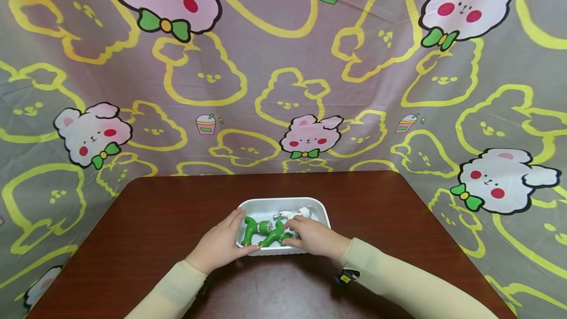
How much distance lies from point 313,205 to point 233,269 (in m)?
0.28

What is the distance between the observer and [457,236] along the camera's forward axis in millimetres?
567

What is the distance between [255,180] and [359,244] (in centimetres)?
44.6

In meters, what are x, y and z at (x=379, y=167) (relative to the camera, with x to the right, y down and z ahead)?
(0.380, 0.036, 0.831)

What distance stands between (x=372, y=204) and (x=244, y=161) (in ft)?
1.50

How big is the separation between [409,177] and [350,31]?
57.8 cm

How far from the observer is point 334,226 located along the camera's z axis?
0.61m

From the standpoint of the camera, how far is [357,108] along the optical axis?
23.87 inches

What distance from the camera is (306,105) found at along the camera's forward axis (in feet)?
1.88

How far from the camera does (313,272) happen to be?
50.5 cm

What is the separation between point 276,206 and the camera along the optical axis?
0.63 m

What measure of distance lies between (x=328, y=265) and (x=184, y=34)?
0.68 meters

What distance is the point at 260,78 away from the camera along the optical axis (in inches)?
19.96

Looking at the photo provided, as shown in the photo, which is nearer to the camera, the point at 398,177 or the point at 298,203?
the point at 298,203

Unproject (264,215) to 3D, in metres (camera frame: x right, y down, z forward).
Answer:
(-0.058, 0.183, 0.615)

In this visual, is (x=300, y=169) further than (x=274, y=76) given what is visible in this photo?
Yes

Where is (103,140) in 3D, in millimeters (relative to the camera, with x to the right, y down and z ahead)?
(-522, -62, 606)

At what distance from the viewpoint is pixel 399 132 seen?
697 mm

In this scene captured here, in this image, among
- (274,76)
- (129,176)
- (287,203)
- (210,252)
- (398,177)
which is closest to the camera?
(210,252)

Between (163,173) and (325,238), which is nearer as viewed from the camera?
(325,238)

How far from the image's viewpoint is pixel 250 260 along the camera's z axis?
520mm

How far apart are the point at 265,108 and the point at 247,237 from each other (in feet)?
1.26

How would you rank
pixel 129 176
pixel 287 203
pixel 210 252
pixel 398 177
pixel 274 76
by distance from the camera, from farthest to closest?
1. pixel 398 177
2. pixel 129 176
3. pixel 287 203
4. pixel 274 76
5. pixel 210 252
